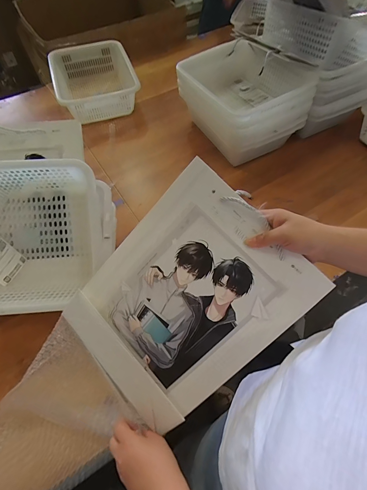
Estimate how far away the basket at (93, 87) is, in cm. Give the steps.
Endpoints: (54, 91), (136, 74)
Actual size ~ 30.4 cm
Size in the image = sqrt((136 - 54)**2 + (91 - 74)**2) = 84 px
Focal length ~ 280 px
Depth = focal length * actual size / size in the image = 280 * 30.4 / 84 = 101.3 cm
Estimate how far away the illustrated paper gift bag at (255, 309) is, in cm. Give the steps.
Endpoints: (259, 219), (109, 379)
Actual size ~ 32.9 cm
Size in the image = sqrt((259 - 109)**2 + (379 - 219)**2) = 219 px
Depth = focal length * actual size / size in the image = 280 * 32.9 / 219 = 42.1 cm
